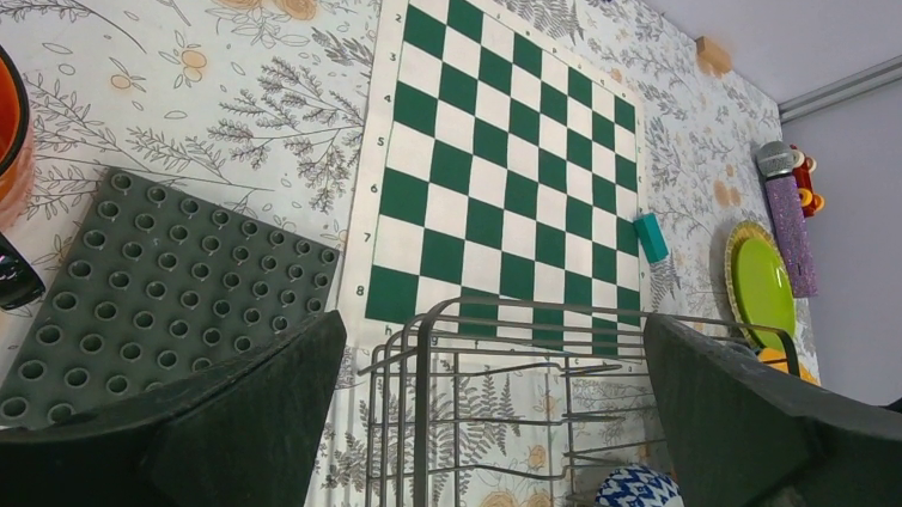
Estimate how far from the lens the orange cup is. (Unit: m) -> roughly 0.176 meters
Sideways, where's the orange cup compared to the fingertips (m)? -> left: 0.168 meters
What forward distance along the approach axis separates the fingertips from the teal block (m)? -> roughly 0.292 meters
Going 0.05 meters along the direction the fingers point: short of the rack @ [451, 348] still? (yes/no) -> yes
